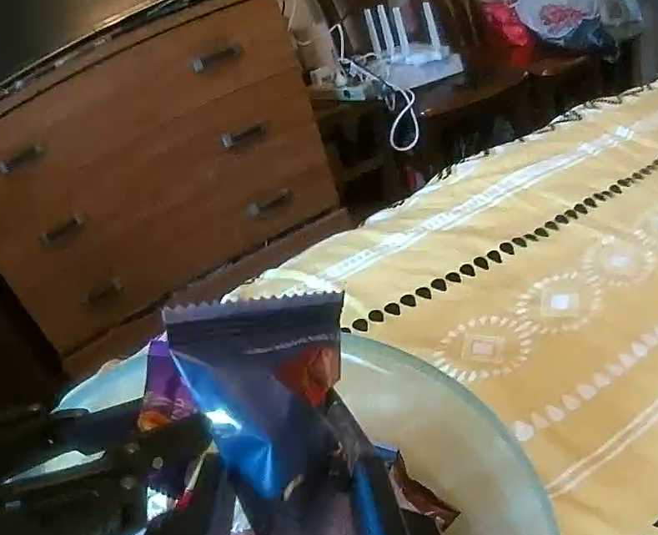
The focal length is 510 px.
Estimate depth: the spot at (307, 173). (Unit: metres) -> Approximately 1.218 m.
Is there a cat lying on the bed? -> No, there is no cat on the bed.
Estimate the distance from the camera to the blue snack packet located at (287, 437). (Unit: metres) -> Approximately 0.107 m.
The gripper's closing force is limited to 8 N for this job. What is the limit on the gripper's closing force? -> 8 N
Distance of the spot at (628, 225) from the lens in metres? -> Approximately 0.525 m.
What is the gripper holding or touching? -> A shiny dark blue wrapped packet
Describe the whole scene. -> A black gripper is at a glass bowl of shiny wrapped packets, beside or on a bed with a yellow patterned cover. Behind it stands a brown wooden chest of drawers. A white router with several antennas and some cables sits nearby, with plastic bags farther back.
